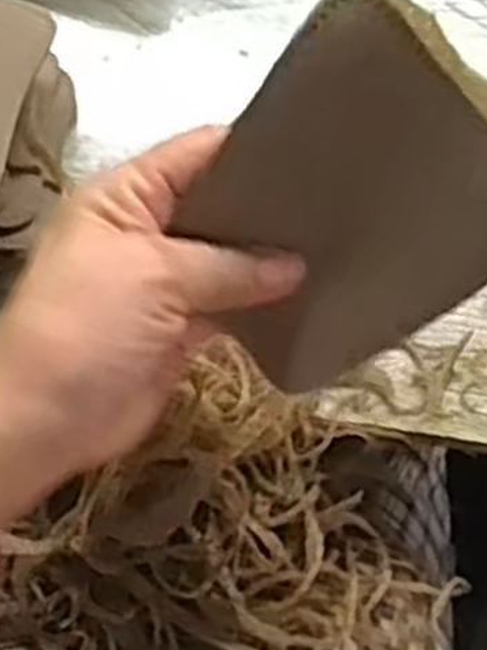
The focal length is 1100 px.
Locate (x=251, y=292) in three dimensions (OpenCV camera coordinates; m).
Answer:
(0.002, -0.010, 0.354)

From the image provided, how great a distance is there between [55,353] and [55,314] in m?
0.012

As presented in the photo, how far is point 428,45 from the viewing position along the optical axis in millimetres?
315

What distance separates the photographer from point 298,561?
46.8 centimetres

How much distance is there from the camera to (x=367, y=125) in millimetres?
329

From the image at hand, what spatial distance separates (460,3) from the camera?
1.777 feet

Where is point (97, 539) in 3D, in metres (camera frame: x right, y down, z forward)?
(-0.057, 0.084, 0.423)

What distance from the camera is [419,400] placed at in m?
0.467

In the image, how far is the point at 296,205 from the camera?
0.347m

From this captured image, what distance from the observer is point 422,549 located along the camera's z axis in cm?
54.1

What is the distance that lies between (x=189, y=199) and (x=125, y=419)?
7.3 centimetres

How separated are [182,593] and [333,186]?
18.7cm

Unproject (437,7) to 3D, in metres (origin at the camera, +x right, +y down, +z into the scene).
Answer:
(0.091, -0.150, 0.540)

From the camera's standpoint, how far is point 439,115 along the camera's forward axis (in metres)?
0.318

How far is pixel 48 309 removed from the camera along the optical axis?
0.320m
